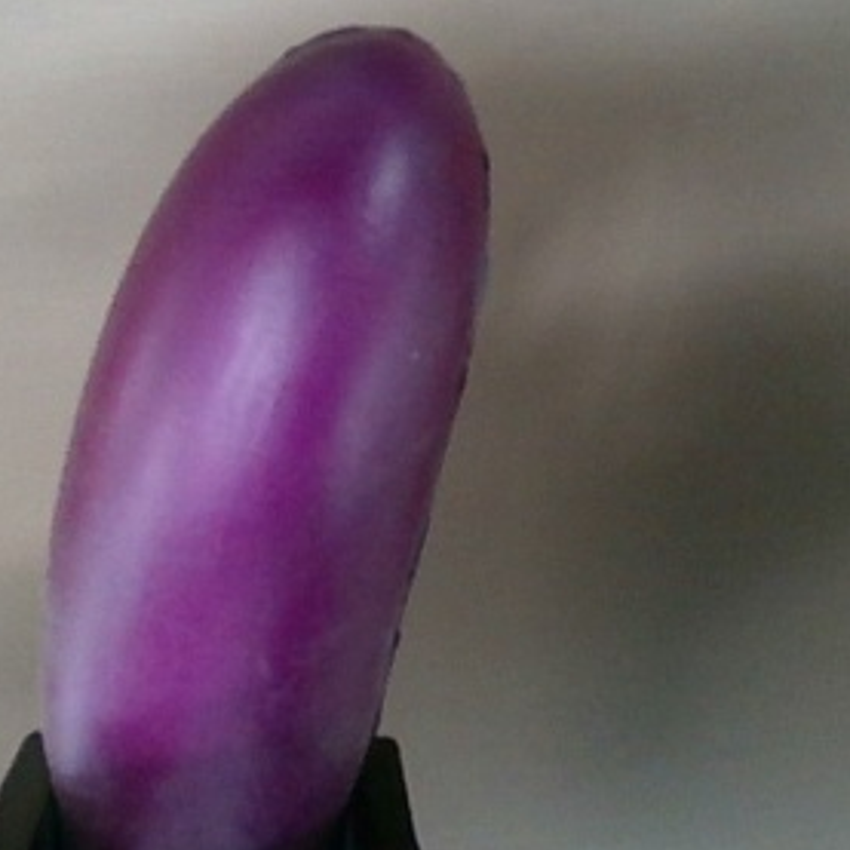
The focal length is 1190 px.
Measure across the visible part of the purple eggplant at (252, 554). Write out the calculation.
Actual size ≈ 3.7 cm
Edge pixels: (55, 516), (408, 585)
Apparent size = √((408 - 55)² + (585 - 516)²) = 360 px
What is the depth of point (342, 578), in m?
0.114
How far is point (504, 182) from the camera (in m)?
0.185
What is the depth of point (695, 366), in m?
0.190
